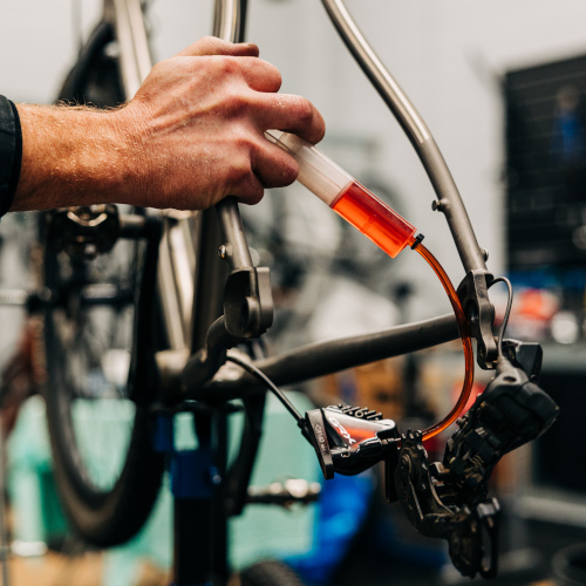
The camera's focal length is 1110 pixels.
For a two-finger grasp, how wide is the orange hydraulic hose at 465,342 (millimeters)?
4 mm
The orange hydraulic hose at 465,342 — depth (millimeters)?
703 mm
